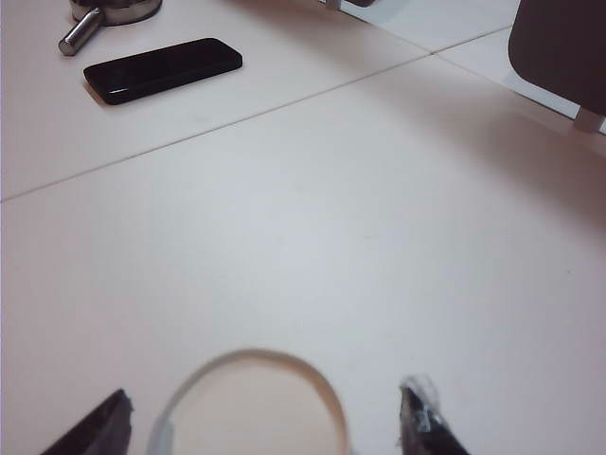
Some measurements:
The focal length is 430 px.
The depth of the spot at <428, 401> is 23.0 cm.
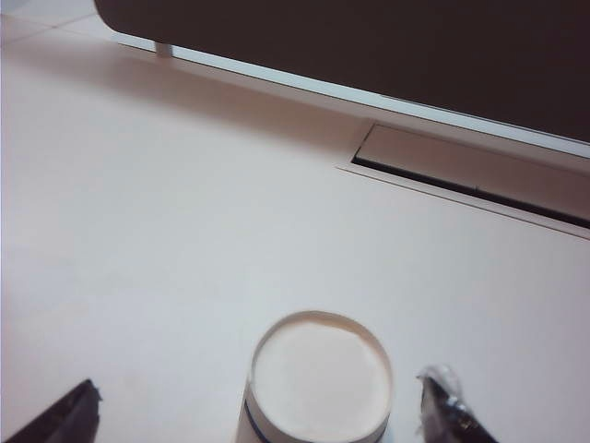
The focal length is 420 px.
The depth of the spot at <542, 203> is 39.5 cm.
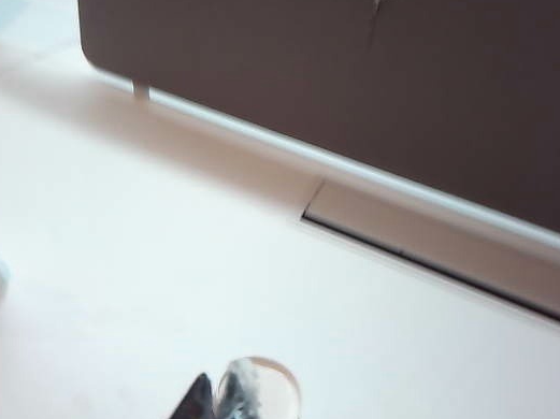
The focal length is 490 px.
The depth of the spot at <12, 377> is 37.6 cm.
